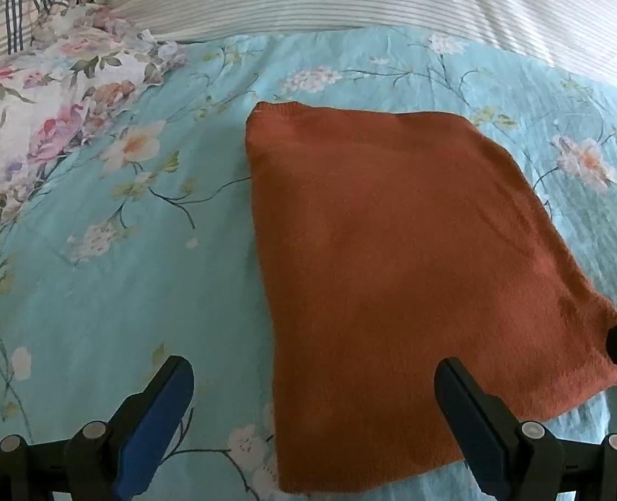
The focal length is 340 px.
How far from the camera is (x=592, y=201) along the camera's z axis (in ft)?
0.91

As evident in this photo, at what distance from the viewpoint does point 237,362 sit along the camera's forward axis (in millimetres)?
204

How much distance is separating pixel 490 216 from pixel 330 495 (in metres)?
0.21

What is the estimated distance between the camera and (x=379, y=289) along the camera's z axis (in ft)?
0.62

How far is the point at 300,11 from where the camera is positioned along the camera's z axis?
46.3 cm

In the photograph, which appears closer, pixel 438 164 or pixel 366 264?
pixel 366 264

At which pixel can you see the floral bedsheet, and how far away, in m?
(100, 316), 0.231 m

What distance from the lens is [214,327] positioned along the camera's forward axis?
0.22m

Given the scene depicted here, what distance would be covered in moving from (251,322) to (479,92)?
1.373ft

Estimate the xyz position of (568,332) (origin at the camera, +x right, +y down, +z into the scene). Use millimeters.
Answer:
(168, 51, 168)

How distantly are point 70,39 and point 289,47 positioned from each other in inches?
14.92

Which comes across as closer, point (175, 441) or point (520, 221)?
point (175, 441)

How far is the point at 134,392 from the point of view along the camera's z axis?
0.634 ft

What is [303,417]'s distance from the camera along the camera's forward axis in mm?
153

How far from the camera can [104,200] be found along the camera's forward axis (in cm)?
31.5

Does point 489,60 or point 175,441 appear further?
point 489,60

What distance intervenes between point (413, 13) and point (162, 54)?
1.406ft

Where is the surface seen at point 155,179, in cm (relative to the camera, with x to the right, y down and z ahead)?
(-15.9, -7.5, 32.5)
